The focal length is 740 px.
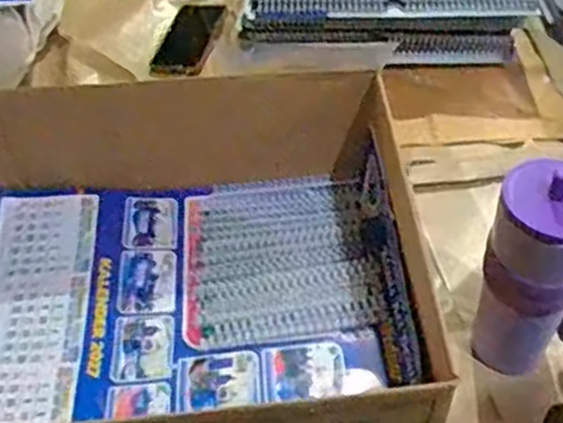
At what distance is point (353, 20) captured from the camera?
940 mm

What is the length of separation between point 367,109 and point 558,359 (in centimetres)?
31.2

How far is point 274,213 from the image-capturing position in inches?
31.91

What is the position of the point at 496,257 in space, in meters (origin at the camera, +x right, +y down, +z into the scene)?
(0.181, 0.038, 0.618)

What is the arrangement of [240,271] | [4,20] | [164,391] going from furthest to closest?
[4,20] → [240,271] → [164,391]

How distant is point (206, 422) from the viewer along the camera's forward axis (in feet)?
1.741

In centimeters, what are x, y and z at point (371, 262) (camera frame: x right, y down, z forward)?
(9.1, 5.1, 74.5)

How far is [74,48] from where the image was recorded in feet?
3.479

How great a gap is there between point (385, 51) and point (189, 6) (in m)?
0.563

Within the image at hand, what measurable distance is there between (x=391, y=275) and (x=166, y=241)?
0.240 m

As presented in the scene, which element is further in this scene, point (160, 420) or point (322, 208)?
point (322, 208)

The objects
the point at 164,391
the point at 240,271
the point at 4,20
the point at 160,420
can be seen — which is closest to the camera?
the point at 160,420

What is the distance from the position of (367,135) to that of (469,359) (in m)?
0.253

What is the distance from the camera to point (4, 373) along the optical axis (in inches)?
27.37

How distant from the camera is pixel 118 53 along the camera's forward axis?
3.493ft

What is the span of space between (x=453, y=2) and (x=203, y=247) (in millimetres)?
499

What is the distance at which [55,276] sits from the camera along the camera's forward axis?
0.765m

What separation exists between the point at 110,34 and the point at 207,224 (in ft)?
1.391

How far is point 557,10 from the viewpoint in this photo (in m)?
1.054

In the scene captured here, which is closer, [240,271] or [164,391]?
[164,391]

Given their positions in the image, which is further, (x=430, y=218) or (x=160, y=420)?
(x=430, y=218)

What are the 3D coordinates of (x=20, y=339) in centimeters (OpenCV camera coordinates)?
(-24.9, 12.2, 72.0)

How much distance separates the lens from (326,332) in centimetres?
71.0
